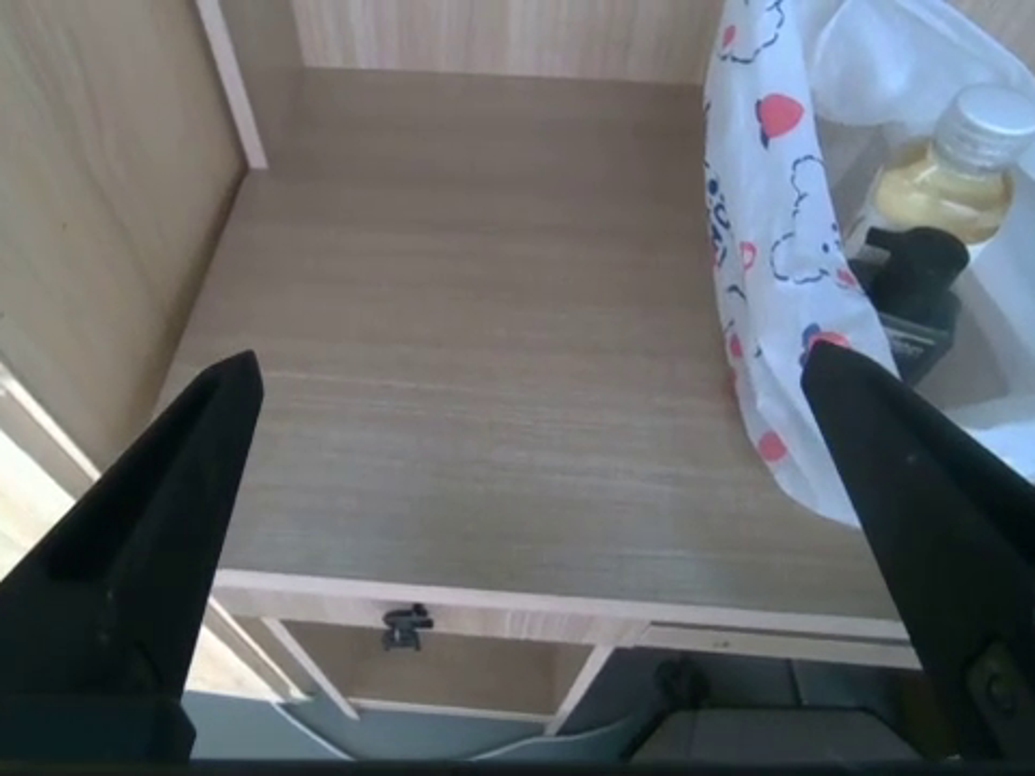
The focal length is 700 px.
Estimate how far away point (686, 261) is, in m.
0.501
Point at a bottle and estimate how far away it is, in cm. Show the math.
Position in the image: (945, 186)
Edges: (897, 153), (1005, 213)
Size in pixels = sqrt((1005 - 897)^2 + (213 - 153)^2) = 124 px
Physical size ≈ 5.7 cm
Distance = focal length * physical size / size in pixels = 700 * 5.7 / 124 = 32.2 cm
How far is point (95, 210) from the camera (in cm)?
38.9
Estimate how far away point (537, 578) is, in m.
0.376
